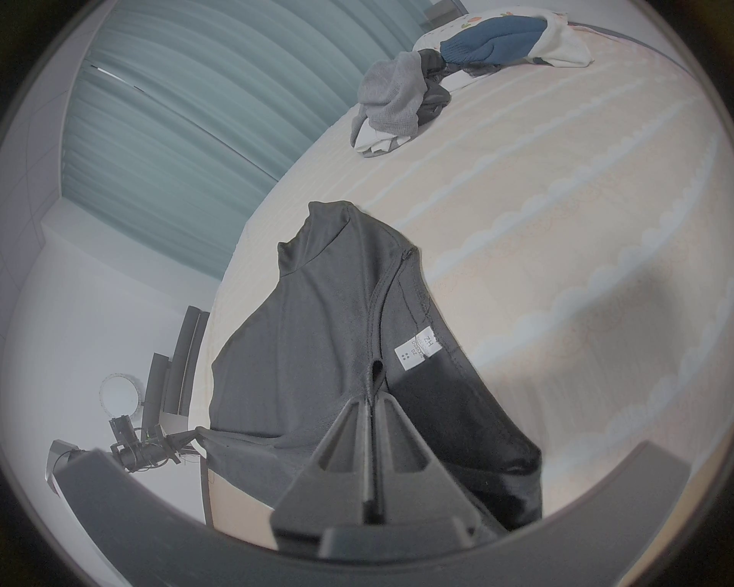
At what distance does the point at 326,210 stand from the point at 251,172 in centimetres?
151.9

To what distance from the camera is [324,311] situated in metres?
0.23

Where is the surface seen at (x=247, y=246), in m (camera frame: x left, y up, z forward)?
(0.557, 0.223, 0.829)

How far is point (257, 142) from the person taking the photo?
43.37 inches

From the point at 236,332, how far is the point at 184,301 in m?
2.33

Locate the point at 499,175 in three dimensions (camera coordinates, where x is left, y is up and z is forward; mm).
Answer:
(-124, 110, 147)

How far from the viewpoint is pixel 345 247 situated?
0.25 meters

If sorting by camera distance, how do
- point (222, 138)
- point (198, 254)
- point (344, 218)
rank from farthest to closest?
point (198, 254) > point (222, 138) > point (344, 218)

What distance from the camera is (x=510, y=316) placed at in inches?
4.32

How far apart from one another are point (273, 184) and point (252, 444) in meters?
1.72

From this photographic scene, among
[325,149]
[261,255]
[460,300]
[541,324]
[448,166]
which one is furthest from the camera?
[325,149]

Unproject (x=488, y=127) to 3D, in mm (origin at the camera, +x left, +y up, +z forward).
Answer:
(-151, 206, 175)

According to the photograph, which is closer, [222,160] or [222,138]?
[222,138]

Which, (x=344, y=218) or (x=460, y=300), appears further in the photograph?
(x=344, y=218)

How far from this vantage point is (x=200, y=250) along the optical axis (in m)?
1.85

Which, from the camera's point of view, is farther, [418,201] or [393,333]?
[418,201]

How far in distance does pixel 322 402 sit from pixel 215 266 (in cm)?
269.1

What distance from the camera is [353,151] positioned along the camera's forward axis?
41.2 centimetres

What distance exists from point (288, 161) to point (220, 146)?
56.8 centimetres

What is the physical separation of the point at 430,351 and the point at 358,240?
15.0 centimetres

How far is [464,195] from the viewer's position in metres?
0.17

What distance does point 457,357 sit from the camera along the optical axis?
0.399ft

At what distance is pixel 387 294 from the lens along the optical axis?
181 mm
